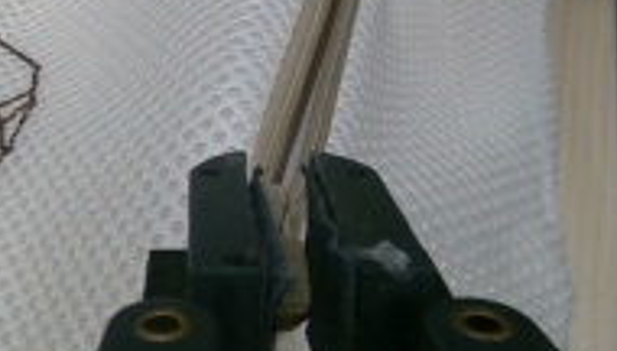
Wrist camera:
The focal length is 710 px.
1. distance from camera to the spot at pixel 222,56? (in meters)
0.162 m.
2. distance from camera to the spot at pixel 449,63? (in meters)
0.199 m.
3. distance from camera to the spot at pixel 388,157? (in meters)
0.174 m.
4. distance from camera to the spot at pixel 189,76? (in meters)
0.162 m.
